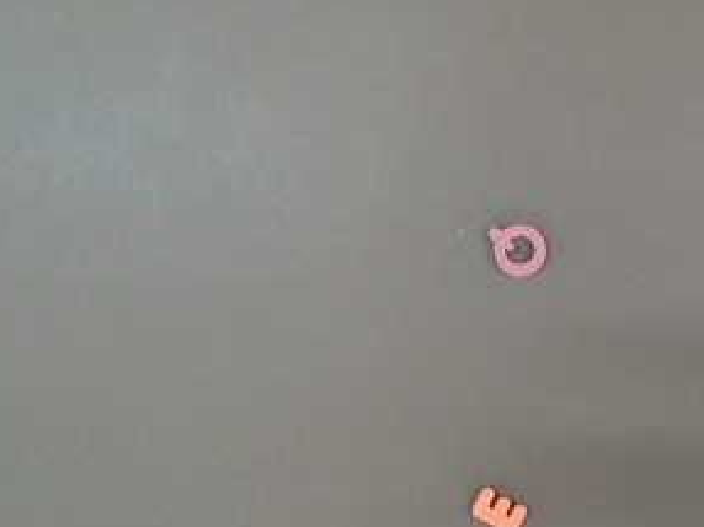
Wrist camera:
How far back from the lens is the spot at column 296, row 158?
61.2 cm.

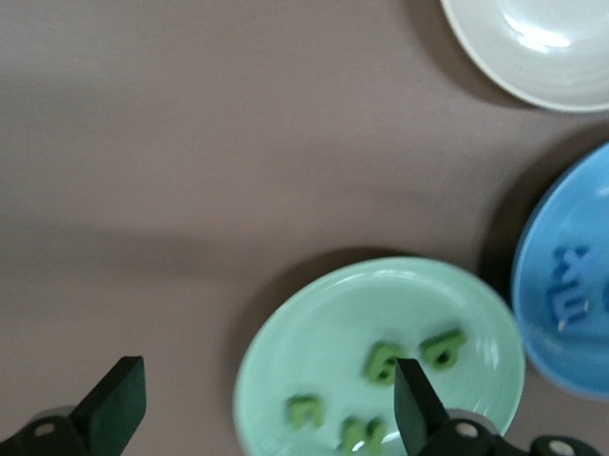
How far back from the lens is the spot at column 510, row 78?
25.2 cm.

